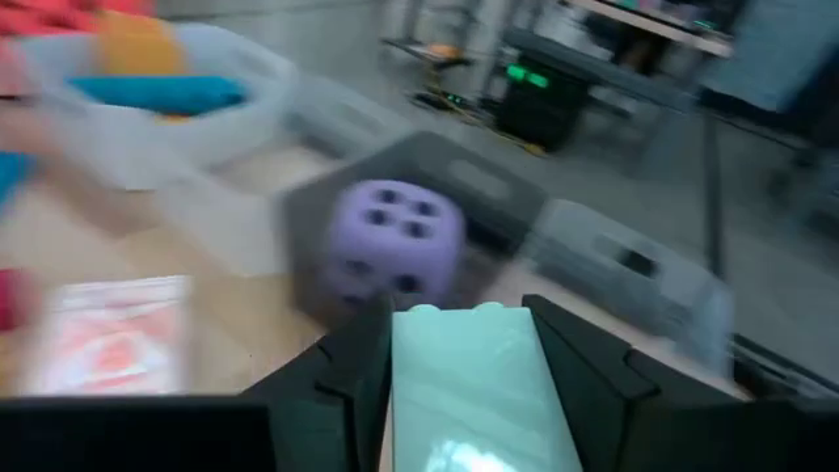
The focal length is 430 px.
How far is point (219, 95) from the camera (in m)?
0.413
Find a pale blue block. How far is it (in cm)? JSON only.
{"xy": [479, 414], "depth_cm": 7.9}
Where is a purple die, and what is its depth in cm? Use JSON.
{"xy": [395, 243], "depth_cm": 26.1}
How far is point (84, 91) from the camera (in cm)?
35.5
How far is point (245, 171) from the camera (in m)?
0.417
